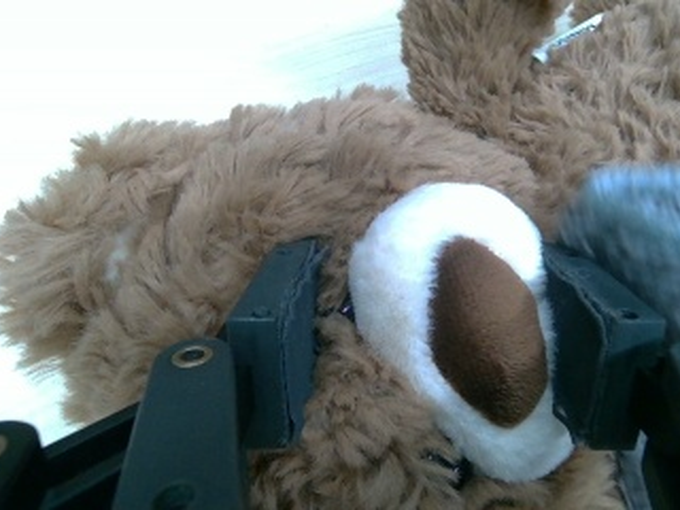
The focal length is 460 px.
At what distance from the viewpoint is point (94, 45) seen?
8.45 inches

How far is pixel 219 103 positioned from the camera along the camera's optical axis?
0.217 m

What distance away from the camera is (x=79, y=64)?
8.28 inches

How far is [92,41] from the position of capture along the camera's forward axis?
0.706ft

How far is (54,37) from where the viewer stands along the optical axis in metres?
0.213

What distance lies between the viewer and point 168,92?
214mm

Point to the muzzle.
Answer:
(398, 270)

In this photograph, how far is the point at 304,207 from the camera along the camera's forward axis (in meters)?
0.101

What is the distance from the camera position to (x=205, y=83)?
21.8cm

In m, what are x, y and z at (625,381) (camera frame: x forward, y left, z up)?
(0.067, -0.044, -0.019)
